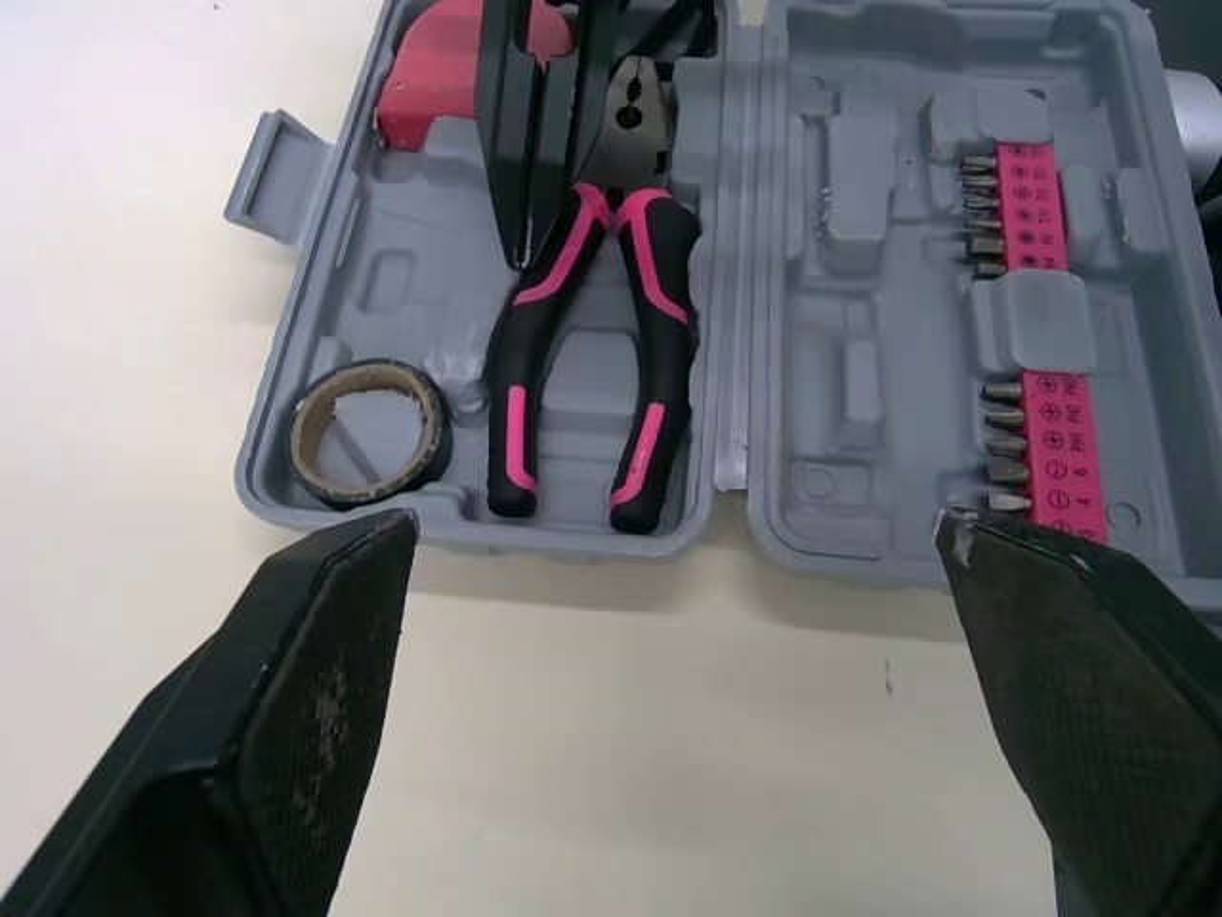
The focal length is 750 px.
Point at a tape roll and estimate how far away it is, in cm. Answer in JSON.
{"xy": [363, 377], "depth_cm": 20.1}
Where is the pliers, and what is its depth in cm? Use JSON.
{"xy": [655, 230], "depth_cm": 21.0}
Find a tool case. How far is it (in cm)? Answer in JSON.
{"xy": [854, 339], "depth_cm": 20.3}
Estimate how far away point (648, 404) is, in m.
0.191
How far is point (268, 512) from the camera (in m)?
0.179
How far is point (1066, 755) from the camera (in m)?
0.073
